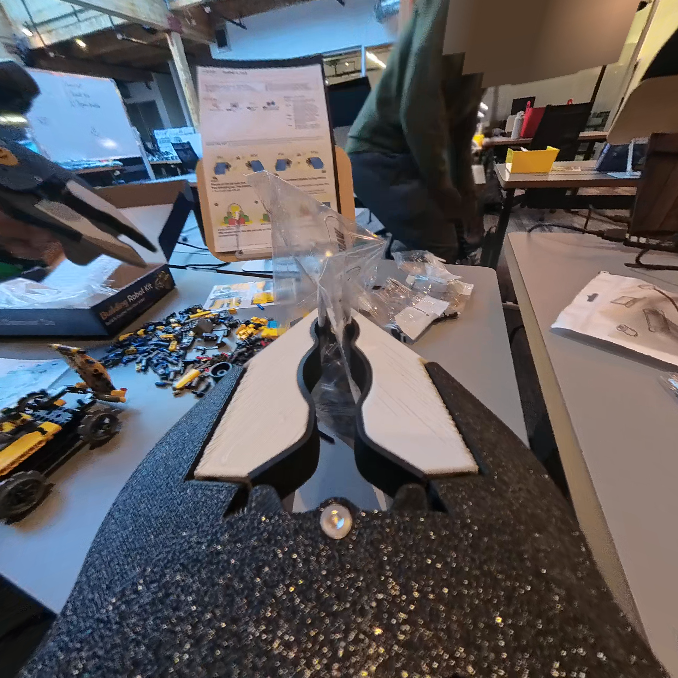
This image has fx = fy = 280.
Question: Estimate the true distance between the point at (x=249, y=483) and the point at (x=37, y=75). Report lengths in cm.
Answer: About 380.9 centimetres

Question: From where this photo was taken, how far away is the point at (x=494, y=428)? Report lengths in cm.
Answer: About 7.4 centimetres

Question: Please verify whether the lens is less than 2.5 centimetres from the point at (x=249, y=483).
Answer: No

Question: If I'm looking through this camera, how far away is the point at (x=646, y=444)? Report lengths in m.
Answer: About 0.207 metres

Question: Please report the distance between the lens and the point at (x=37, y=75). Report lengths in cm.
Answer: About 222.5 centimetres

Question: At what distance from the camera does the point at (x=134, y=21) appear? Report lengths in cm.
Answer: About 472.8 centimetres

